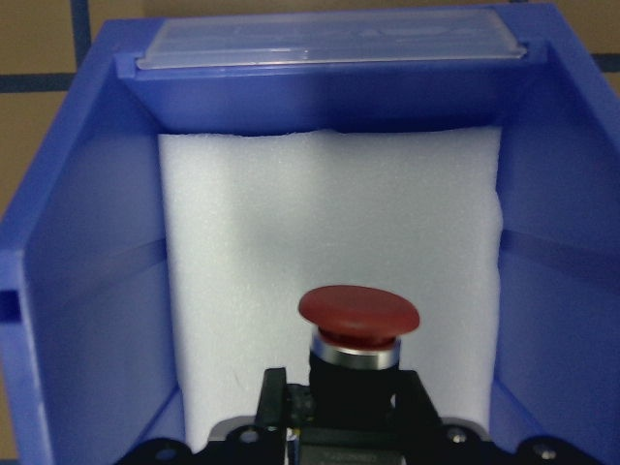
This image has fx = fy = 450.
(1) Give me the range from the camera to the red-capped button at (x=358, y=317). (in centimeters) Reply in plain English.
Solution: The distance from the camera to the red-capped button at (x=358, y=317) is 12.8 cm.
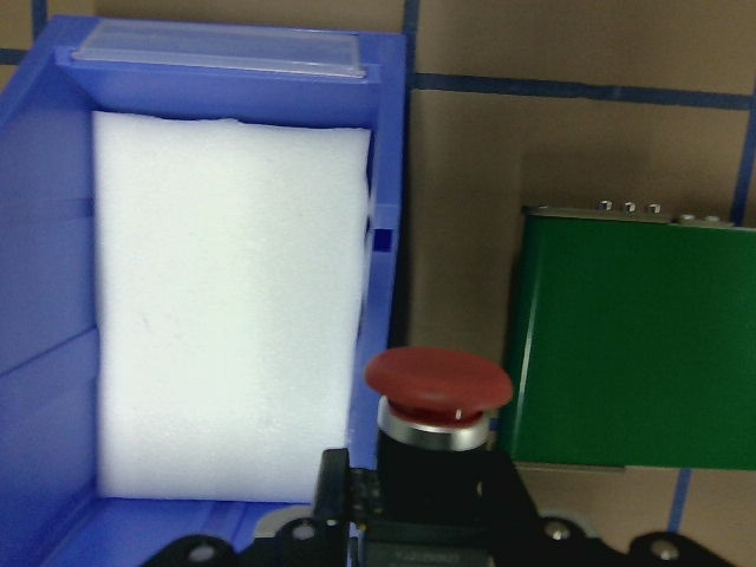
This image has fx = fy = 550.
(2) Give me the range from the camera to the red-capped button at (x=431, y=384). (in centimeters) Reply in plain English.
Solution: The distance from the camera to the red-capped button at (x=431, y=384) is 12.7 cm.
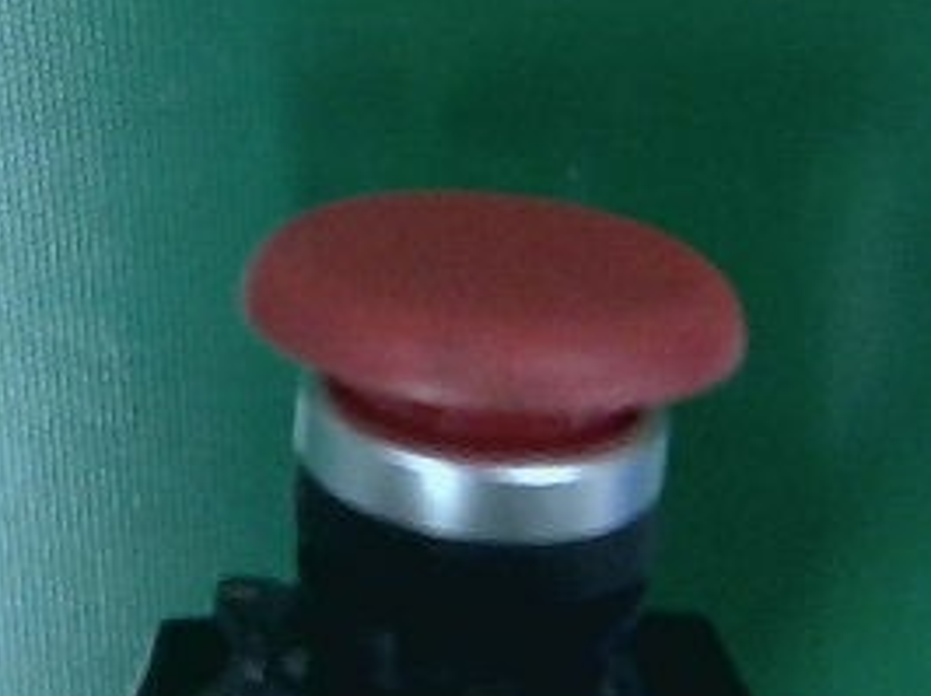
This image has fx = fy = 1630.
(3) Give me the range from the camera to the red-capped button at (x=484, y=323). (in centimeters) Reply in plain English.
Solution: The distance from the camera to the red-capped button at (x=484, y=323) is 13.2 cm.
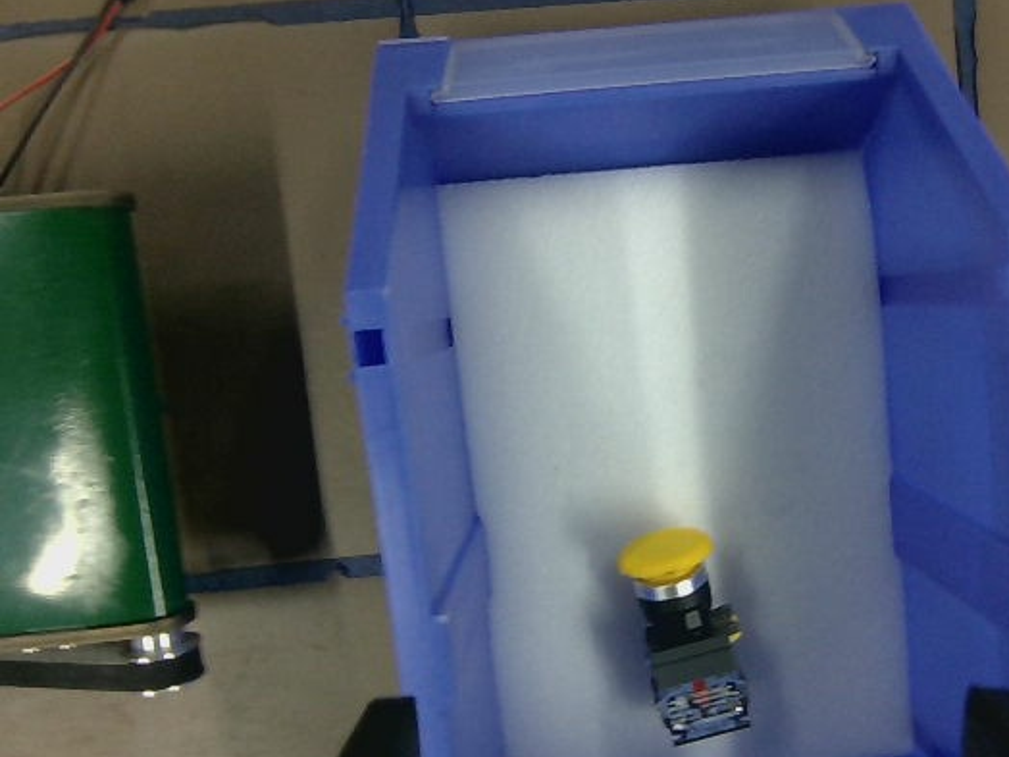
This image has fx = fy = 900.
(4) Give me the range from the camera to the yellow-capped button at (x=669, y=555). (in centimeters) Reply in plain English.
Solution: The distance from the camera to the yellow-capped button at (x=669, y=555) is 35.1 cm.
